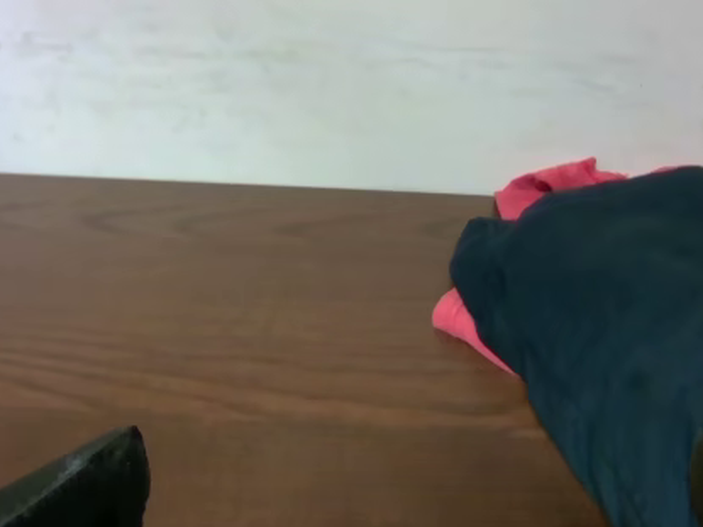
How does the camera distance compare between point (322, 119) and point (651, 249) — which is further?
point (322, 119)

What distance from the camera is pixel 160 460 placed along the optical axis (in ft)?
1.010

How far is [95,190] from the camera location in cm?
63.3

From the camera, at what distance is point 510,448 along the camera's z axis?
300mm

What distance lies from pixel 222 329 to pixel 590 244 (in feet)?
0.899

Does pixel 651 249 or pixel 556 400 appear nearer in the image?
pixel 556 400

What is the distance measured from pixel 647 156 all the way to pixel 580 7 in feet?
0.571

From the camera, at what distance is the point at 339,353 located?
380 mm

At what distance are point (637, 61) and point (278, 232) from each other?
392mm

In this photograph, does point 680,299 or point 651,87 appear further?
point 651,87

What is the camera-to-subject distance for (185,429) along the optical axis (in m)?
0.325

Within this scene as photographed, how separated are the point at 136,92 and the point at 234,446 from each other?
44.3 centimetres

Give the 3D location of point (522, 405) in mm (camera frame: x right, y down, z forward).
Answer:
(106, 88, 328)

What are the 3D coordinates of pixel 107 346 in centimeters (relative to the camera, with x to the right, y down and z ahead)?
(-16.5, 5.7, 39.5)

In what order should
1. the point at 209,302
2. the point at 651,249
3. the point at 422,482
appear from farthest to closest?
1. the point at 209,302
2. the point at 651,249
3. the point at 422,482

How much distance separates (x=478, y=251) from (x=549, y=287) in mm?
88

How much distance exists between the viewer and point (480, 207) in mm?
578

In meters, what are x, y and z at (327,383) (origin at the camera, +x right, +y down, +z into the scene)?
(-0.014, 0.077, 0.353)

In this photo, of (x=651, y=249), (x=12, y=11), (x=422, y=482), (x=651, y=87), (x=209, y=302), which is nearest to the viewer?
(x=422, y=482)

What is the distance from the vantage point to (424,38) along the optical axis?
1.767ft

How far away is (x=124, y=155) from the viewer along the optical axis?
65.2 centimetres

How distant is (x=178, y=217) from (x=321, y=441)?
1.092 ft

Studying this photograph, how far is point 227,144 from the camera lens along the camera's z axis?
0.627m
